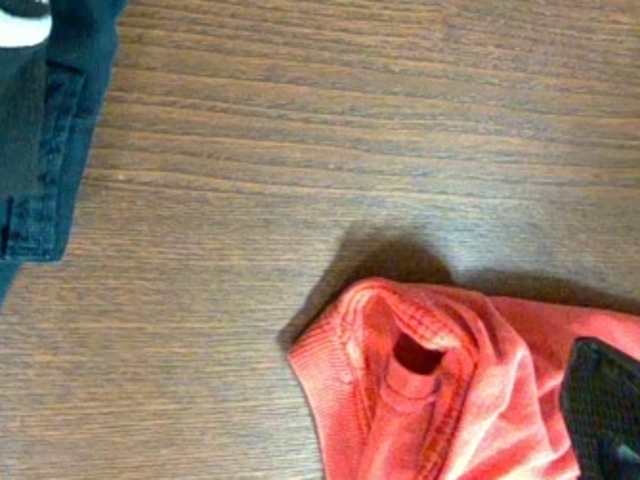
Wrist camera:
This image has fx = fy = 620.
**Question:** Assuming x increases rightward, does the white logo have a smaller x-coordinate than the image's centre pixel?
**Answer:** yes

**Question:** From the camera's perspective, if the gripper moves sideways to knock the white logo aside, is the gripper side closest to the white logo its left or right?
**Answer:** left

